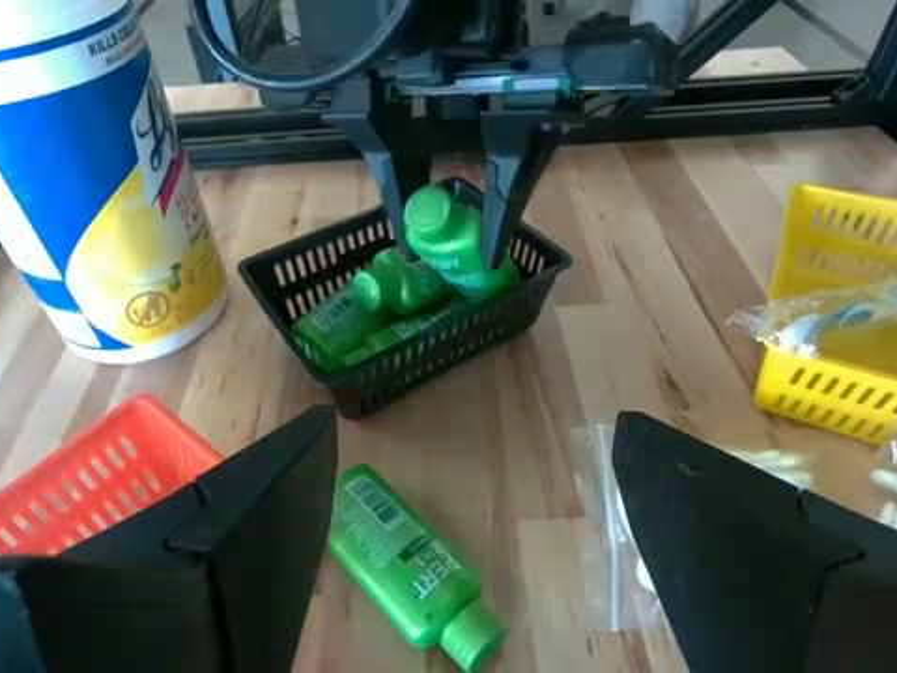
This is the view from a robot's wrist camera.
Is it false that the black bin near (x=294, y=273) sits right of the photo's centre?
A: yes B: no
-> A: yes
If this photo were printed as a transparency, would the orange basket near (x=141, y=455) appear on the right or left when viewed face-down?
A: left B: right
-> B: right
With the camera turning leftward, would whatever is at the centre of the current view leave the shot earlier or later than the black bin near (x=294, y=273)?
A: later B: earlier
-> B: earlier
